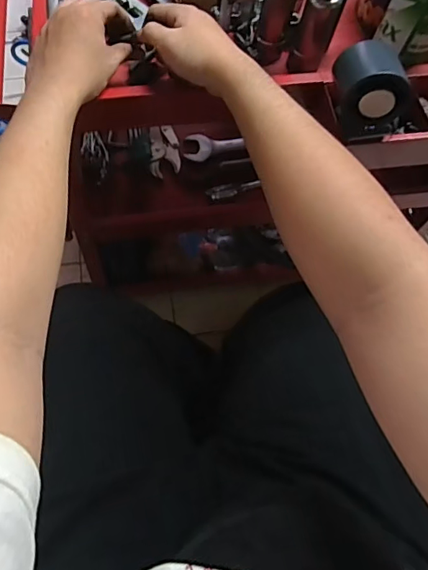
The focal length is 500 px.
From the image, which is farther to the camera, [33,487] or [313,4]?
[313,4]

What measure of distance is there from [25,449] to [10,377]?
0.04 metres

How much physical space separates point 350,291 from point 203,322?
0.89 m

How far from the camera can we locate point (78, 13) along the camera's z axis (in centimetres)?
43.4

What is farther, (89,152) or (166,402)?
(89,152)

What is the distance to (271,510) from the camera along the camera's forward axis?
431 millimetres

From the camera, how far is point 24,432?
26.8 cm

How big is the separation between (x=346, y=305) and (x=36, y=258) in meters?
0.21

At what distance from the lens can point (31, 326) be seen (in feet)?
1.01

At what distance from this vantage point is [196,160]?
875mm

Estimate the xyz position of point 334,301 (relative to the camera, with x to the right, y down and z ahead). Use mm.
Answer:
(82, 7, 363)

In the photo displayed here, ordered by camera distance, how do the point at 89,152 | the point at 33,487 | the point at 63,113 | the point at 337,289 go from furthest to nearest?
the point at 89,152
the point at 63,113
the point at 337,289
the point at 33,487

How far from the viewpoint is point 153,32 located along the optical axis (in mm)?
465

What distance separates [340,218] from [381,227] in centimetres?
2.7

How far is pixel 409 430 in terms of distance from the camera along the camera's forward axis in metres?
0.30

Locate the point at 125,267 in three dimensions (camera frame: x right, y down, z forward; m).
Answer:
(-0.198, -0.047, 1.098)

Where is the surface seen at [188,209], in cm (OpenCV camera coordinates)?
(-4.6, -13.6, 85.6)

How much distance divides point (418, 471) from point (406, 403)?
0.04m

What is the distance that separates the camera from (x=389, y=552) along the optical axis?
44.2 cm

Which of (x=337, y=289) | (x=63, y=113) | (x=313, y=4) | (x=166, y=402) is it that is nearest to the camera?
(x=337, y=289)

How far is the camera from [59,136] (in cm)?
38.8

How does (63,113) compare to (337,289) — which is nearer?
(337,289)

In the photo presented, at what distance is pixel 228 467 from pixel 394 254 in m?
0.33
